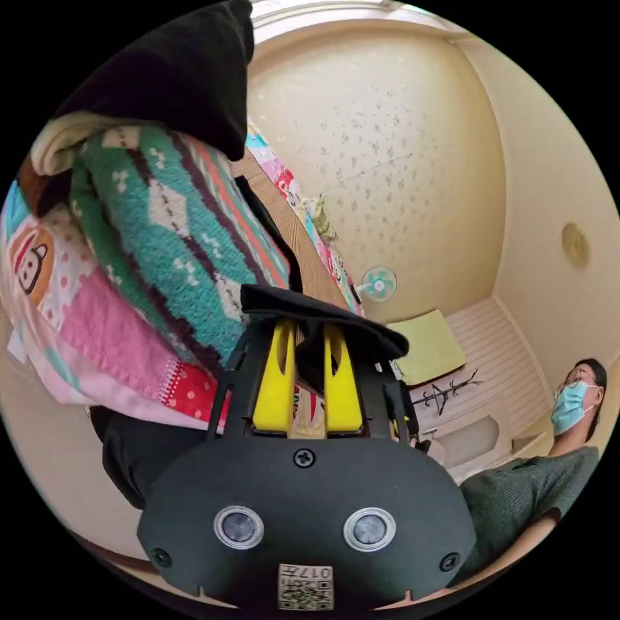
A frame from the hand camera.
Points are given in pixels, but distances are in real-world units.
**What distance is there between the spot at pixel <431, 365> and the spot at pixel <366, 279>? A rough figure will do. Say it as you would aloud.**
One hundred forty-nine centimetres

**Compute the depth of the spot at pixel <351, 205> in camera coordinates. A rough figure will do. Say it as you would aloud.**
One hundred forty-five centimetres

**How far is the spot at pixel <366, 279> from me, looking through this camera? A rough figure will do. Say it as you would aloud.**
One hundred eighty centimetres

